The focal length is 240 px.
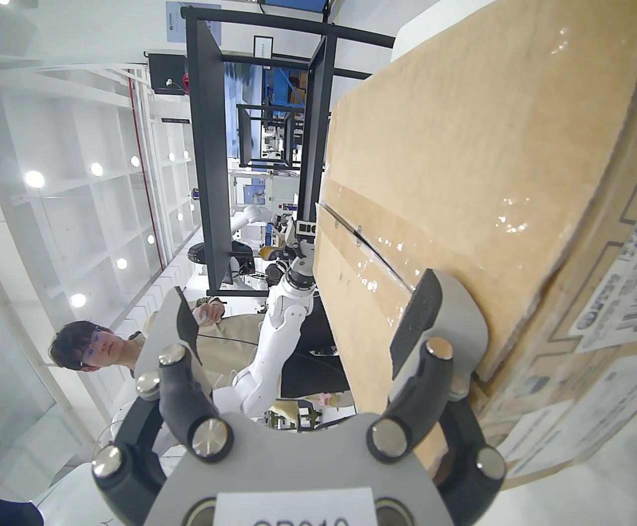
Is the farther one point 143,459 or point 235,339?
point 235,339

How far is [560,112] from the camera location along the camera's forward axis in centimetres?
5.4

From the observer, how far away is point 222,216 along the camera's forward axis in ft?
2.70

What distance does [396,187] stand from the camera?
0.454ft

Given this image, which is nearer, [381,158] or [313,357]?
[381,158]

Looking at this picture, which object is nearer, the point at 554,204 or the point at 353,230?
the point at 554,204

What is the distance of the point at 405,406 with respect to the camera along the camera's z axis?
0.207ft

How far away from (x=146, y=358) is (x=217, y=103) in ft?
2.74

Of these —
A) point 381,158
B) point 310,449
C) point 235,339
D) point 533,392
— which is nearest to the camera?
point 310,449

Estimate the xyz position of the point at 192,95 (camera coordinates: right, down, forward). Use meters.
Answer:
(-0.283, -0.405, 0.556)

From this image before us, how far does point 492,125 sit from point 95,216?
489.9 centimetres

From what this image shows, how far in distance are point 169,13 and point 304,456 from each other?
11.870 ft

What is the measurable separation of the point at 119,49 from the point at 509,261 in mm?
3778

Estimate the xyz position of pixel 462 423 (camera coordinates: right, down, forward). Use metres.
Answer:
(0.046, 0.048, 0.069)

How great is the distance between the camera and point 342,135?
0.764 feet

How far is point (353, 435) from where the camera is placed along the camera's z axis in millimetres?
58

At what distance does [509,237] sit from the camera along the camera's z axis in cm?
6.9

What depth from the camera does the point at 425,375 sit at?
0.07 metres

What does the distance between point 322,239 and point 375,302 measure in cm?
15.1

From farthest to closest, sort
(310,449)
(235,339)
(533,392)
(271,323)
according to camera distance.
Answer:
(235,339), (271,323), (533,392), (310,449)

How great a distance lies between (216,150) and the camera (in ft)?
2.35

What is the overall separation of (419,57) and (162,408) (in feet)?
0.58

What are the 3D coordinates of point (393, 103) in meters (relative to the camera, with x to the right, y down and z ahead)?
(0.050, -0.097, 0.140)
